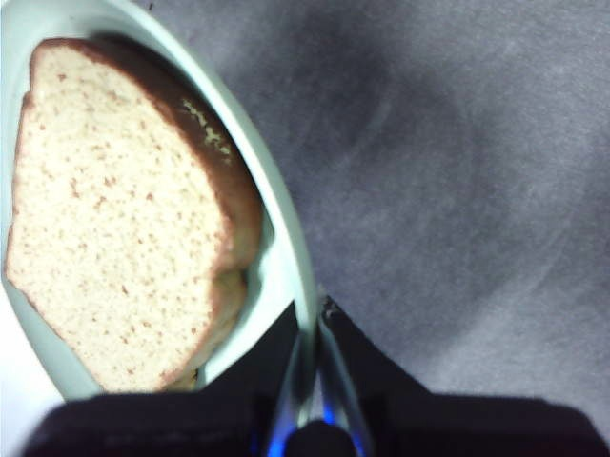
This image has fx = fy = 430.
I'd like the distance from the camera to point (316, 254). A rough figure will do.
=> Depth: 24 cm.
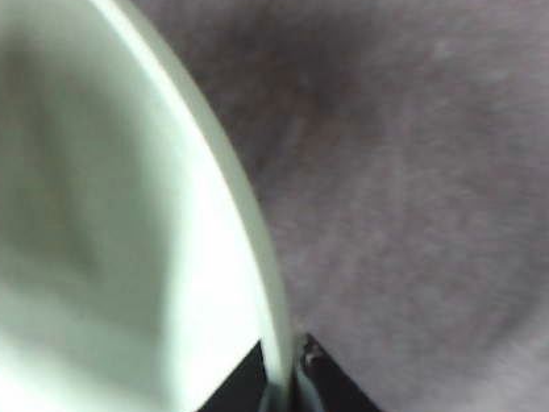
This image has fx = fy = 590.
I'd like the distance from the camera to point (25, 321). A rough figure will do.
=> Depth: 19 cm.
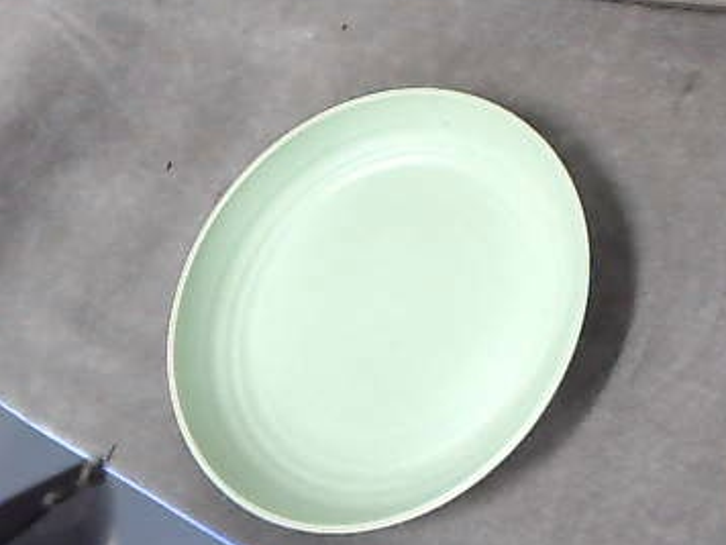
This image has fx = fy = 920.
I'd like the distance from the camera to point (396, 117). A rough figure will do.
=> Depth: 42 cm.
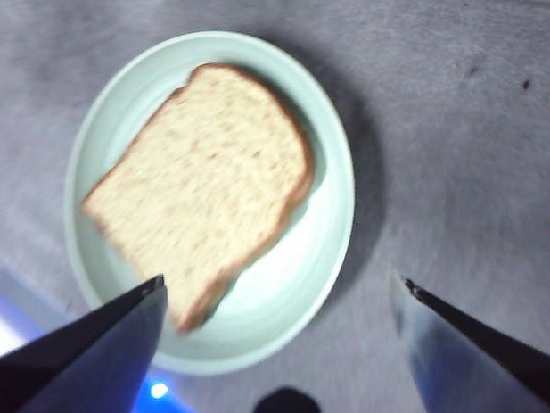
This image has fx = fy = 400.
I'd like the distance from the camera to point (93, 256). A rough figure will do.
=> Depth: 28 cm.
